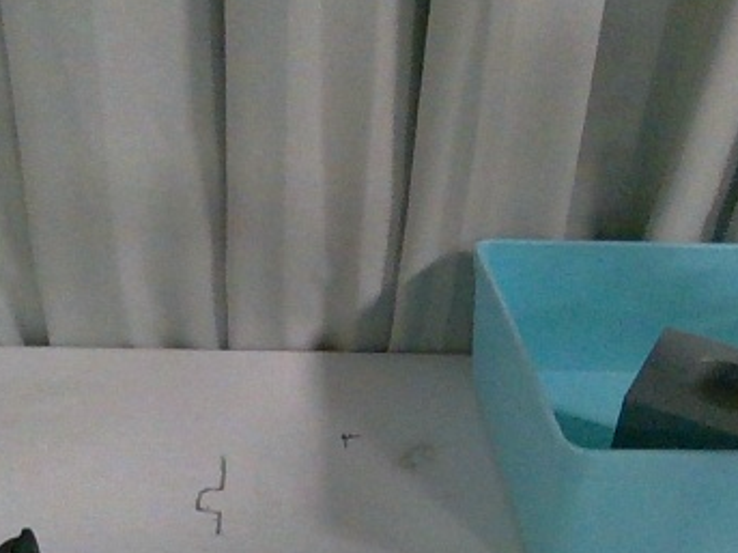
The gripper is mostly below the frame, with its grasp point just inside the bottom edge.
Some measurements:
Prompt: What about the round-recess cube located at x=724, y=396, within 24 centimetres of the jaw tips?
1. Yes 2. No
Response: 2. No

